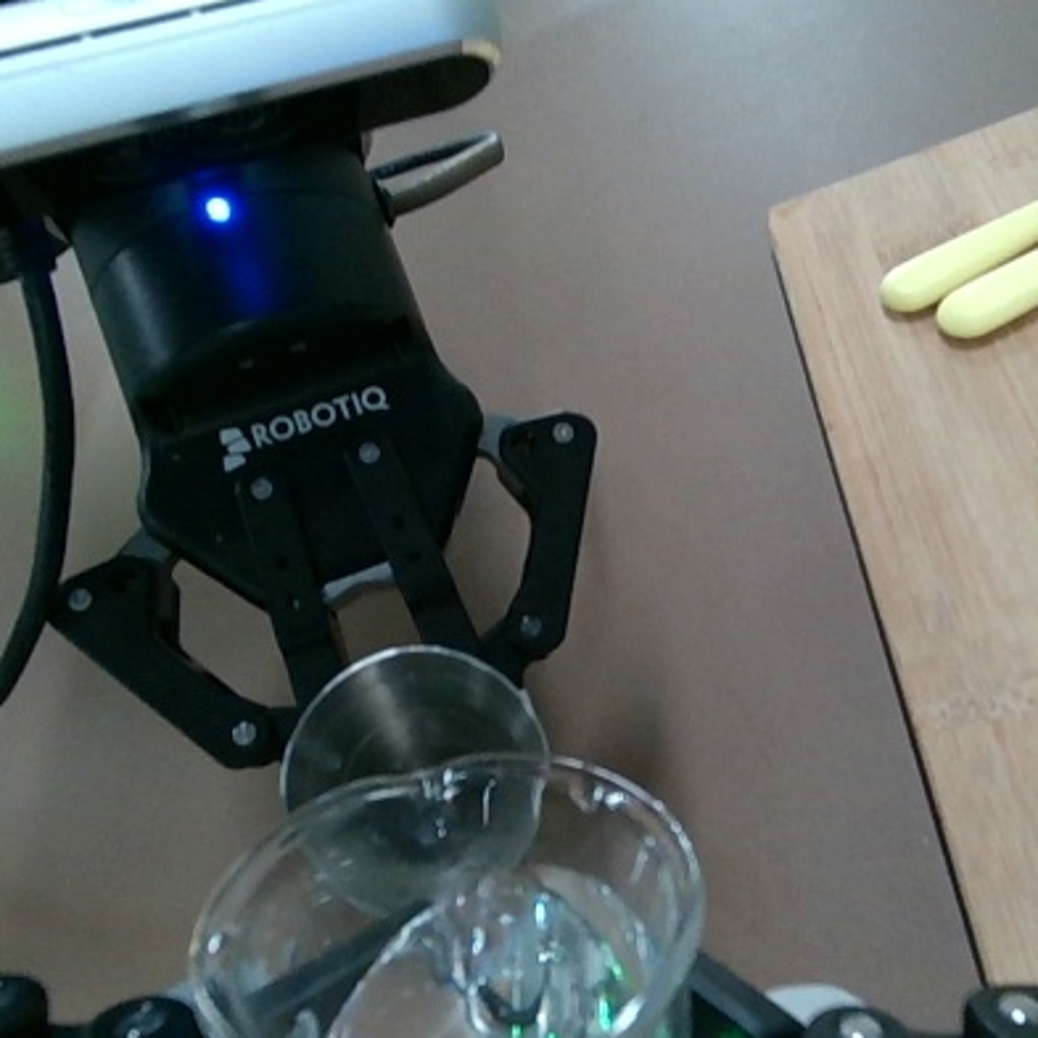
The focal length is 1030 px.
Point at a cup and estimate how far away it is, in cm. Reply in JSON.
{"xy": [439, 970], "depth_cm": 12.6}
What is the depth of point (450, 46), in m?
0.18
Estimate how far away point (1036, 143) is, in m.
0.38
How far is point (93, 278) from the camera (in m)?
0.21
